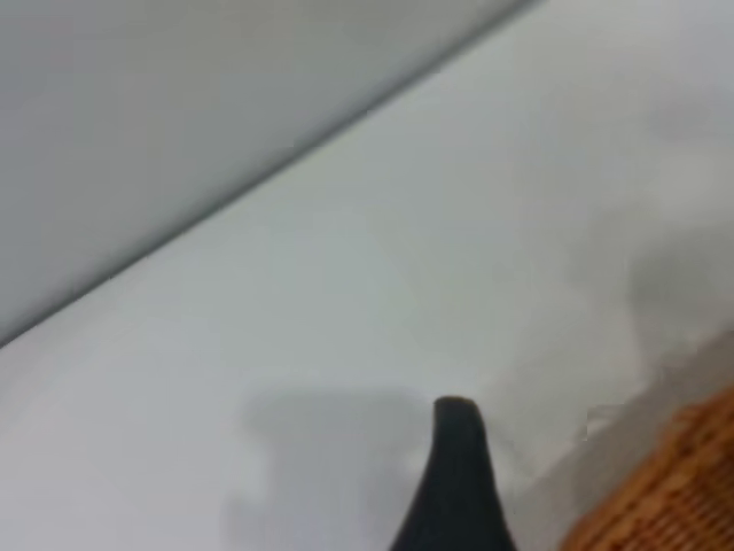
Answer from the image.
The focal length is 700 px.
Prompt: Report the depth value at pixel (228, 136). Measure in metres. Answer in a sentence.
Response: Measured from the camera, pixel (228, 136) is 0.424 metres away.

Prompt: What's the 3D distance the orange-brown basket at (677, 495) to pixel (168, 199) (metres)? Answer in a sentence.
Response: The estimated distance from pixel (168, 199) to the orange-brown basket at (677, 495) is 0.333 metres.

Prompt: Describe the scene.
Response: A pale, plain surface fills most of the view, with a dark diagonal line crossing the upper left and soft shadows lower down. A dark, rounded fingertip pokes up from the bottom edge, and part of an orange-brown woven object shows at the lower right.

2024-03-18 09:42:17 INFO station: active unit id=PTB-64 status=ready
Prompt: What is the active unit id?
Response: PTB-64

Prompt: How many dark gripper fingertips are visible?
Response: There is one dark fingertip visible.

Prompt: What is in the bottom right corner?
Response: An orange-brown woven object, possibly a basket

